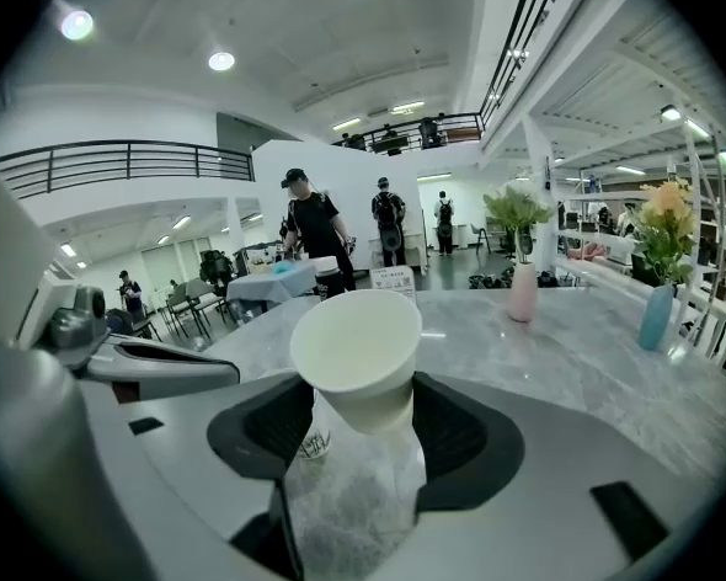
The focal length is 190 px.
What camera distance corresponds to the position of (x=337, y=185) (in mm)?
3249

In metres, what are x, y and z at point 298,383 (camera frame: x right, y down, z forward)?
(-0.029, 0.042, 0.077)

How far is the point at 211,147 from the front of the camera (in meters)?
2.77

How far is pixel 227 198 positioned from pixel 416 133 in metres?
4.90

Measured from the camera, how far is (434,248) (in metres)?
4.77

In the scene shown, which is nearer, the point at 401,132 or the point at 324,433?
the point at 324,433

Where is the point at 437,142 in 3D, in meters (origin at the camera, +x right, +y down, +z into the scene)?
(1.871, -3.698, 3.677)

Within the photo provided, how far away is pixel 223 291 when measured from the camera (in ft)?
8.81

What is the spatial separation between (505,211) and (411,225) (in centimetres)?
309.1

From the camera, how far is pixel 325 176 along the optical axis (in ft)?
10.66

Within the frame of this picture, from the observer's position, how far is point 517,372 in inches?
8.82

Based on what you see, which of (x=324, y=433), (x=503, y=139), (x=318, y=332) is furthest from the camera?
(x=503, y=139)

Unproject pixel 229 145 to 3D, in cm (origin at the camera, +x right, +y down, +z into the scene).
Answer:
(-328.3, -350.8, 321.4)

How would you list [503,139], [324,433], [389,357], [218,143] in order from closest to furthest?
[389,357] → [324,433] → [503,139] → [218,143]

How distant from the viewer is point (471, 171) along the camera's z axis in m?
3.88

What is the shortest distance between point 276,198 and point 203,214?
6.630 feet

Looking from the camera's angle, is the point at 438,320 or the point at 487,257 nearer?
the point at 438,320

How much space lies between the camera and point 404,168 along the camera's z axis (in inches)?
118.49

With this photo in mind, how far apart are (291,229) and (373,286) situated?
1551 millimetres

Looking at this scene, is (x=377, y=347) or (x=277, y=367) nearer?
(x=377, y=347)

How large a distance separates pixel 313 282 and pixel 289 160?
11.503 ft

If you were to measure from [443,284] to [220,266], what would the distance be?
370.1 cm

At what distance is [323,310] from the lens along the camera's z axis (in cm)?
10.2
